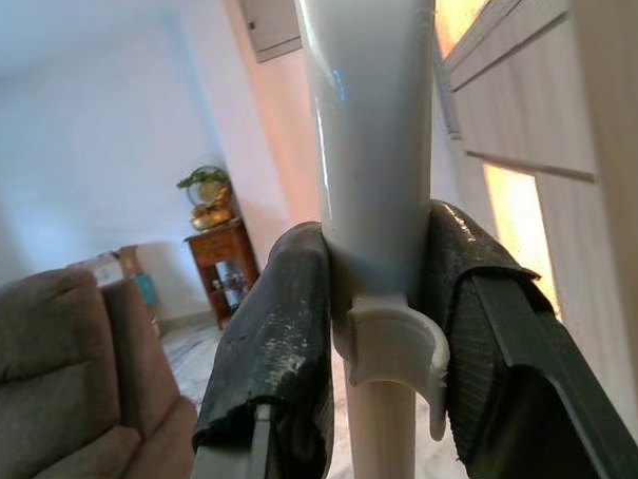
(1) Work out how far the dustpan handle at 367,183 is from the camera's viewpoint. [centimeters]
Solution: 7.4 cm
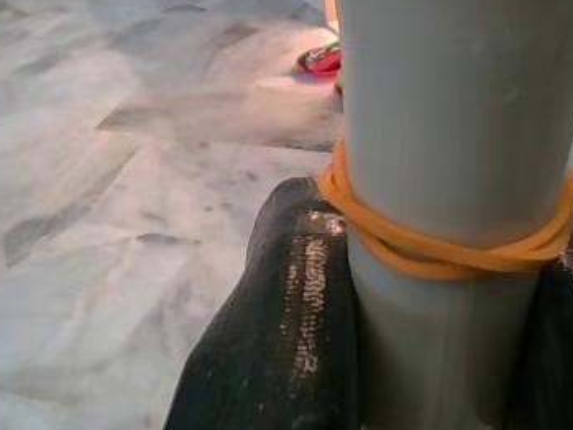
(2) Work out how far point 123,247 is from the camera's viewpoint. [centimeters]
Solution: 126.3 cm
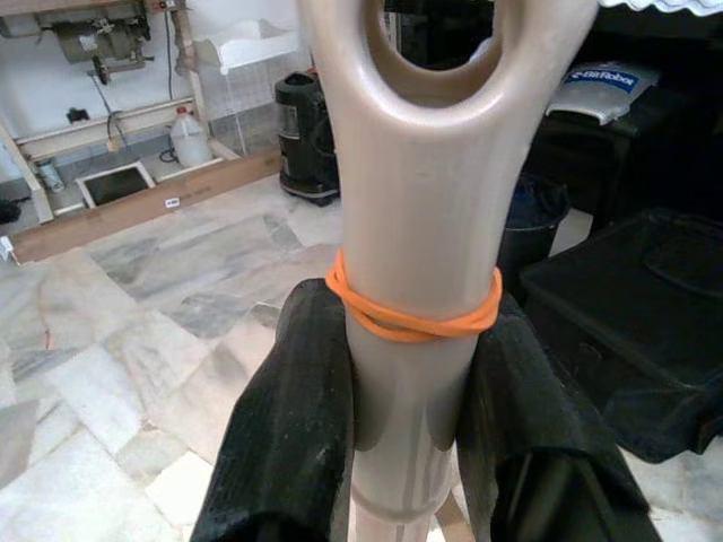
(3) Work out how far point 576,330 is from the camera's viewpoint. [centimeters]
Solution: 83.8 cm
